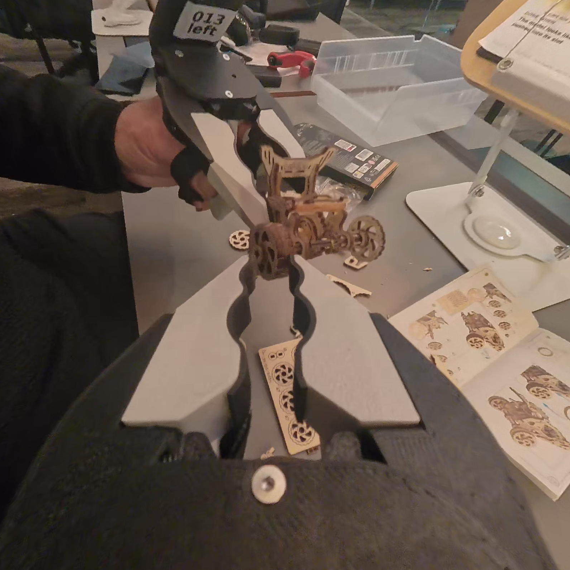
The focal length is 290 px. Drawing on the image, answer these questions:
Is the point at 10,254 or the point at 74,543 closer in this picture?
the point at 74,543

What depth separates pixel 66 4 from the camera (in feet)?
4.664

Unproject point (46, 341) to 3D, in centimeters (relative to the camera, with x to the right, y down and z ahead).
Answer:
(-19.1, 4.5, 22.2)

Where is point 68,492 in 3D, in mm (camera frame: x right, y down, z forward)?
(-39, 37, 50)

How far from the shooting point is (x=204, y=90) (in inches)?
7.85

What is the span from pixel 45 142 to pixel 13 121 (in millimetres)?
28

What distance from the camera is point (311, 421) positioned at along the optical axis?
7.5cm

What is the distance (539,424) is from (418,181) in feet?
1.222

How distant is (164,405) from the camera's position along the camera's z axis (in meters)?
0.065

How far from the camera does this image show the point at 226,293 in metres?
0.102

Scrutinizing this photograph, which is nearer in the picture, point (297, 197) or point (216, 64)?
point (297, 197)

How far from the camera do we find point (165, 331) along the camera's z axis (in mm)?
85

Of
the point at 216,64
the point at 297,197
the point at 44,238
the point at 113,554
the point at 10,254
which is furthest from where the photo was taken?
the point at 44,238

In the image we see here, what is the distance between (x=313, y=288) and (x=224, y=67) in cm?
21.1

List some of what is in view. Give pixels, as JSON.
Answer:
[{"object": "clear bin", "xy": [394, 85]}]

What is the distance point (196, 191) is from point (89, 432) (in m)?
0.190

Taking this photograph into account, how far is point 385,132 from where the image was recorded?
0.519 m

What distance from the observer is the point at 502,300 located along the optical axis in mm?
333
